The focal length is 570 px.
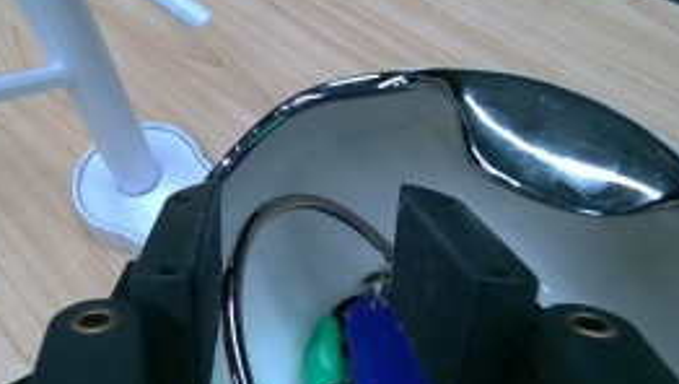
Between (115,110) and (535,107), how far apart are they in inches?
5.62

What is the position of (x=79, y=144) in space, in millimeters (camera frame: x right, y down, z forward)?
(-128, -24, 263)

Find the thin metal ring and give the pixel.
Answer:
(286, 214)

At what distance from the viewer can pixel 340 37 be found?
297 millimetres

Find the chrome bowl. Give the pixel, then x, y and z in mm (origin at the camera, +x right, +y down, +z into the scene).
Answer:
(574, 149), at (42, -8, 110)

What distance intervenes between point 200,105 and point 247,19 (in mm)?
63

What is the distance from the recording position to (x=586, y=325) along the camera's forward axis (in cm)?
7.5

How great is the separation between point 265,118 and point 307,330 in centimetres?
7.0

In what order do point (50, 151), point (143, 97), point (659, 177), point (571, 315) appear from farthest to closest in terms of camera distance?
point (143, 97) > point (50, 151) > point (659, 177) > point (571, 315)

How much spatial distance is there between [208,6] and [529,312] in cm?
28.4

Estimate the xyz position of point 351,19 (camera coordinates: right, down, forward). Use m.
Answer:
(0.005, -0.091, 0.304)

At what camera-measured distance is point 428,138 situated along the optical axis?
143 millimetres

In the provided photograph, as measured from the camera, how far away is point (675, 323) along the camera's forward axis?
120 millimetres

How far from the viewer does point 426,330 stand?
9.2 centimetres

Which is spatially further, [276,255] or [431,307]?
[276,255]

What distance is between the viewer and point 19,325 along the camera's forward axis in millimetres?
212

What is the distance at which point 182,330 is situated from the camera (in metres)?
0.07

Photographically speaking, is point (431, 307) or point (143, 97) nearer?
point (431, 307)

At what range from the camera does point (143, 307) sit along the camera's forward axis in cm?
7.1
